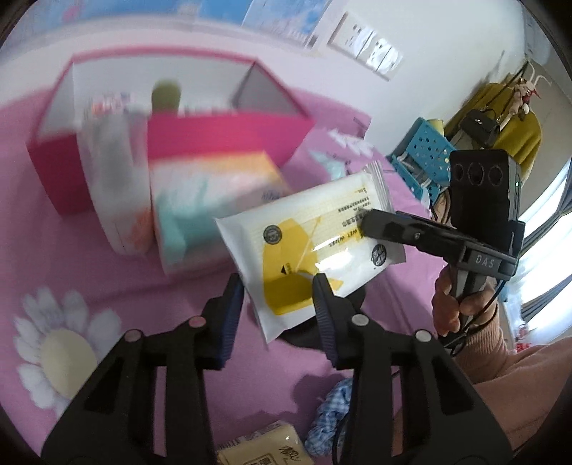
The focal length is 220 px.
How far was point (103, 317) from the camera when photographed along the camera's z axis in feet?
0.383

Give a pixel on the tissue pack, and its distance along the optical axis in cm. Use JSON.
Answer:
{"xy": [200, 189], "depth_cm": 15.3}

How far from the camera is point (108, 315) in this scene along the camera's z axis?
12.0cm

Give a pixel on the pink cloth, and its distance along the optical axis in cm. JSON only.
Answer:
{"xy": [107, 272], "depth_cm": 13.7}

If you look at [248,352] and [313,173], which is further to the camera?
[313,173]

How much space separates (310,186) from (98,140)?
261mm

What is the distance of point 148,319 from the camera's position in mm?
135

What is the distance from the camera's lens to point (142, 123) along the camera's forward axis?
95 mm

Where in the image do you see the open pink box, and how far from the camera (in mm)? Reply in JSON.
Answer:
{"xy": [221, 140], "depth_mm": 183}

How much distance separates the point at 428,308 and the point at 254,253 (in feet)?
1.045

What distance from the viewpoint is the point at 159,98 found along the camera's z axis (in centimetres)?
14.4

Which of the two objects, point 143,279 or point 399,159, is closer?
point 143,279

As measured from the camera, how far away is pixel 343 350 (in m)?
0.063

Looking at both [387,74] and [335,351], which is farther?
[387,74]

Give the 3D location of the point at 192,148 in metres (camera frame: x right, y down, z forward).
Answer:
(-0.073, -0.066, 0.172)

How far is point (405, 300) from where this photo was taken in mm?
260

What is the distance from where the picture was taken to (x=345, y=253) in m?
0.129

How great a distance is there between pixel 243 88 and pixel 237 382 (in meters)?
0.392

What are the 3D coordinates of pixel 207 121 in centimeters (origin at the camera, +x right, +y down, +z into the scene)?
(-5.6, -8.3, 15.7)

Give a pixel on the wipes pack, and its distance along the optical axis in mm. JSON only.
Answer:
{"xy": [304, 232], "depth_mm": 123}

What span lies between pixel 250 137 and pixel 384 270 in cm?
23.9
